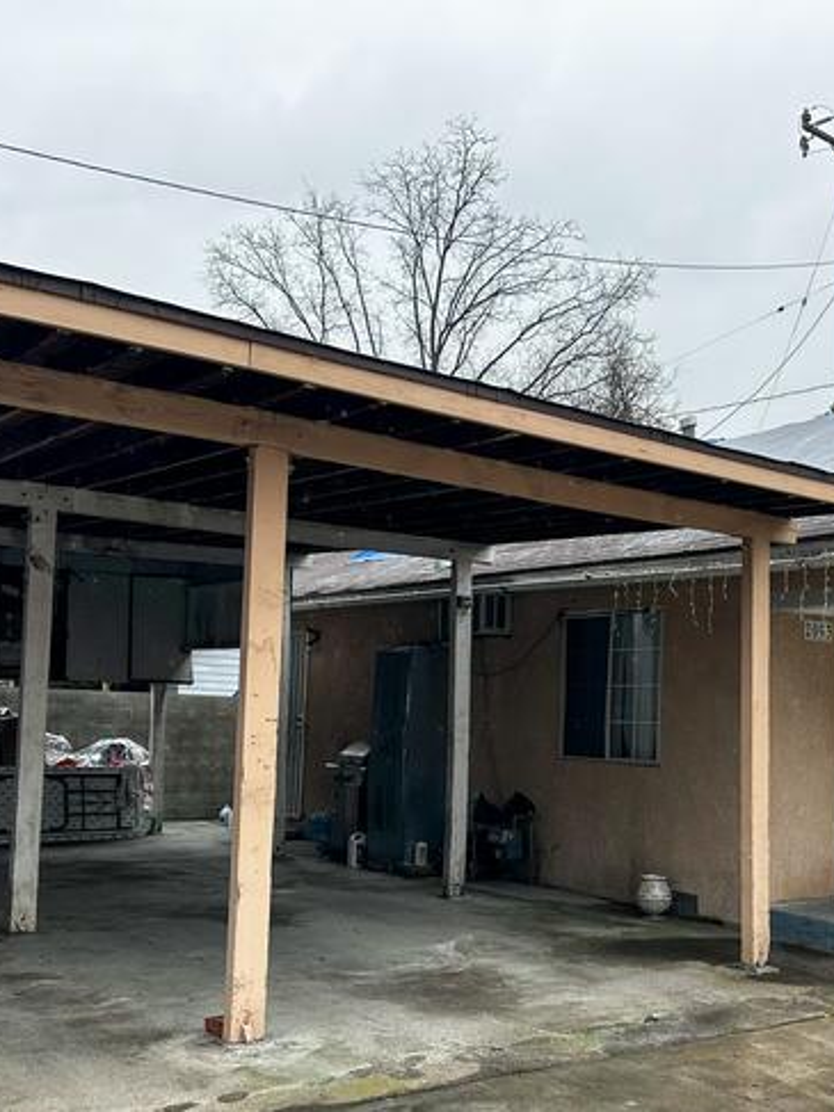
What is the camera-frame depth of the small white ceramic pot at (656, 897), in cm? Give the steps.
Edge pixels: (654, 873), (654, 917)
True span parallel to the image plane ≈ 31.5 cm
Span in pixels = 917 - 873 = 44 px
Focal length ≈ 1280 px
Distance = focal length * true span / span in pixels = 1280 * 31.5 / 44 = 916.4 cm
